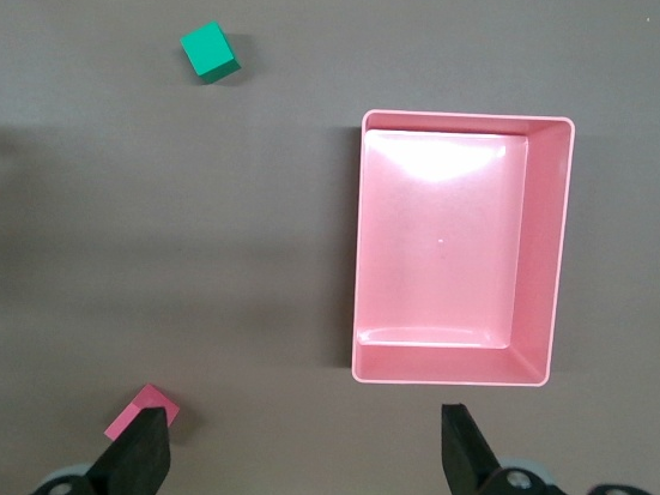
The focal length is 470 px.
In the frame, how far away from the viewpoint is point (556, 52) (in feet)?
1.938

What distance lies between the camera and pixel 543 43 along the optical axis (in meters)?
0.589

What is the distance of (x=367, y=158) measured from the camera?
615 millimetres

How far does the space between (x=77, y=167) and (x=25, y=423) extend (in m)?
0.387

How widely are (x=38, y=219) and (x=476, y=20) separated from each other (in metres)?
0.640

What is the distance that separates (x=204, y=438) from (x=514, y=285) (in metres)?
0.499

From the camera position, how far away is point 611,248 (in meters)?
0.632

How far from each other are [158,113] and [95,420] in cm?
45.2

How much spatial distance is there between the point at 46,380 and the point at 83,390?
0.180 ft

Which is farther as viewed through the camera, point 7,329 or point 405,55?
point 7,329

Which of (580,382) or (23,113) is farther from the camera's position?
(580,382)

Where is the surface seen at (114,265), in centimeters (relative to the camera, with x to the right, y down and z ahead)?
(-29.8, 2.5, 64.3)

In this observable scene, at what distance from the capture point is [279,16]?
588mm

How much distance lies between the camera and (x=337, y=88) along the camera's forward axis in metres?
0.602

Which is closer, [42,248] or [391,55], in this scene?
[391,55]

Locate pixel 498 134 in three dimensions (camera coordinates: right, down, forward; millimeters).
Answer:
(224, -149, 608)

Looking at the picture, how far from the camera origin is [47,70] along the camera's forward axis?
0.601m

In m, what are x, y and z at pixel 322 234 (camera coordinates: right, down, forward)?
(-0.010, -0.018, 0.633)

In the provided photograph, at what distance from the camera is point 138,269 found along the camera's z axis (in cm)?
64.3

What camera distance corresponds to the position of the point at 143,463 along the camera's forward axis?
131mm

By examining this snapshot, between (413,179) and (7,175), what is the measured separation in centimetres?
54.7
